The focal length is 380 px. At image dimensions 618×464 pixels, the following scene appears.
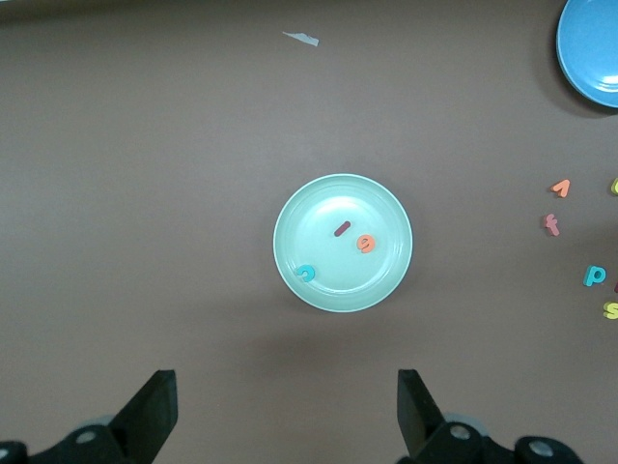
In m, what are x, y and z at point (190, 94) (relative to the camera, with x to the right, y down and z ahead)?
(-0.177, -0.207, 0.544)

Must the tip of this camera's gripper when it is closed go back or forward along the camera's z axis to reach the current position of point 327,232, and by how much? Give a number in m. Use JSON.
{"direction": "forward", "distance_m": 0.383}

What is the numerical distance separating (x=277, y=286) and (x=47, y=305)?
1.150ft

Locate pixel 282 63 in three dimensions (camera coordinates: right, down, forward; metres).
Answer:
(-0.043, -0.251, 0.541)

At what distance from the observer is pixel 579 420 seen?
22.49 inches

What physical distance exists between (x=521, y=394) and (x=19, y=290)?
2.562ft

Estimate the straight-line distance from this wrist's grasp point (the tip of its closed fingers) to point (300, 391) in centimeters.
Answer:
44.1

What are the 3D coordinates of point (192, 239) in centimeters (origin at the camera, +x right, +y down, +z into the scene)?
(-17.7, 0.5, 55.6)

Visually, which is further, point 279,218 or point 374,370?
point 374,370

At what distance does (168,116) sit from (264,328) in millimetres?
343

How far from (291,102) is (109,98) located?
26.7cm

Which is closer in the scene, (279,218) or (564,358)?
(279,218)

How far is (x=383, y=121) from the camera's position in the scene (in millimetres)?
546

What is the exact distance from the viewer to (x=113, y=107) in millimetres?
545

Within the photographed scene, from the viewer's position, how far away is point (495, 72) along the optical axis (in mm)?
542

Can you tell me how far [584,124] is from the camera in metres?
0.547

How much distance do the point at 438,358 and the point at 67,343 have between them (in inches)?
22.30

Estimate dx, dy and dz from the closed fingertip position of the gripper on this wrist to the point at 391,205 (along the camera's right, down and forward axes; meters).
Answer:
(0.124, -0.106, 0.369)

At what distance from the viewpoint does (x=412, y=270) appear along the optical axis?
55.9 cm

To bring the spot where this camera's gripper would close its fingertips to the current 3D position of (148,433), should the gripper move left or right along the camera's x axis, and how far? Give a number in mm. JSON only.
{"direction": "left", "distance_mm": 44}

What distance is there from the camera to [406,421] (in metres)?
0.136

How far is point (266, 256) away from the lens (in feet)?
1.829

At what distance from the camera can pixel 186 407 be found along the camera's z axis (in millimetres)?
571

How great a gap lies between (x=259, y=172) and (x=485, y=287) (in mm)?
379
